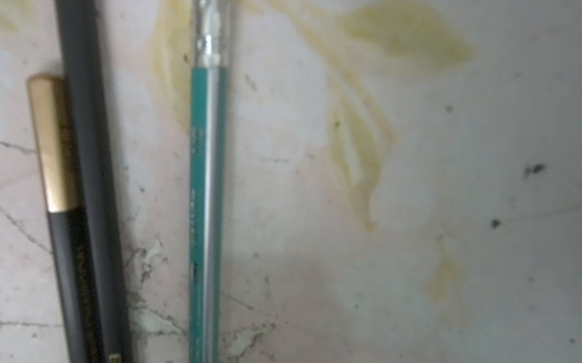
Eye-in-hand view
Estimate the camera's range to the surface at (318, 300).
0.092 m
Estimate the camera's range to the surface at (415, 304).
0.100 m
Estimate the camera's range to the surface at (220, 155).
0.077 m
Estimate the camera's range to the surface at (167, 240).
0.079 m
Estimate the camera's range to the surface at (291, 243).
0.088 m
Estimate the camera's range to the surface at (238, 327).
0.088 m
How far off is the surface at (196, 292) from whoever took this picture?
0.080 m
